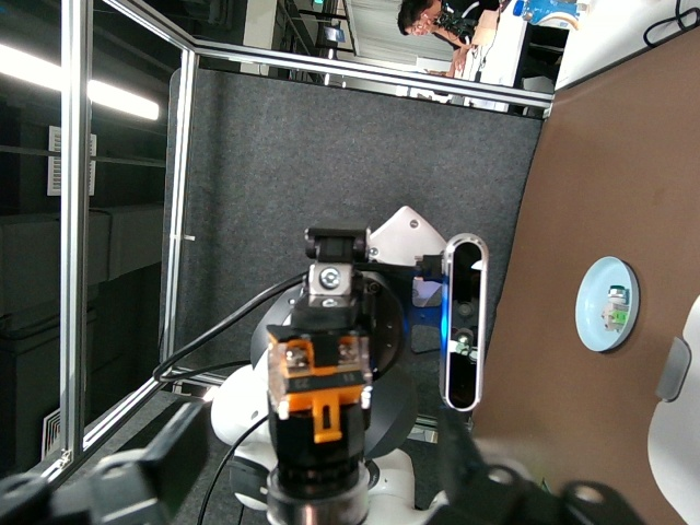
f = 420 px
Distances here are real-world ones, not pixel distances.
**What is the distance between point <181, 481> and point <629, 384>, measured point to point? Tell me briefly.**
I get 31.6 inches.

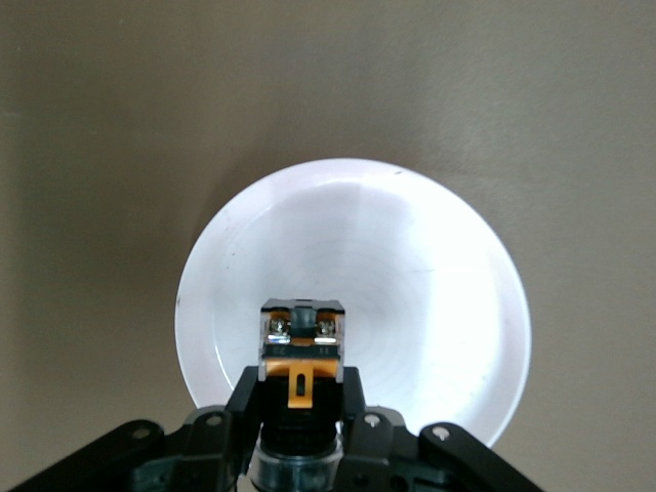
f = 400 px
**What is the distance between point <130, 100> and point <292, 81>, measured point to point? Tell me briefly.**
I get 3.8 inches.

